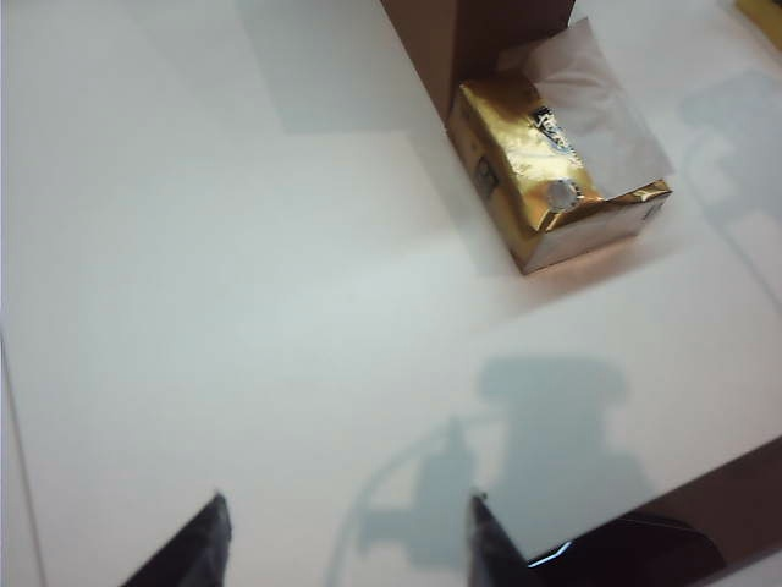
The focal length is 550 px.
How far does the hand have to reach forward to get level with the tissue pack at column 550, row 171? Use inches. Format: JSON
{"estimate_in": 11.6}

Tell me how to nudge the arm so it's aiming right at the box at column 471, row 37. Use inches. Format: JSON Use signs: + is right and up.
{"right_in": 2.1, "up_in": 2.0}

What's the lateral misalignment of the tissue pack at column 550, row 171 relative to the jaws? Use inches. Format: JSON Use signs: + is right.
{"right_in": 4.1}

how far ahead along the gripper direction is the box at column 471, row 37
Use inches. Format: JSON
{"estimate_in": 13.5}

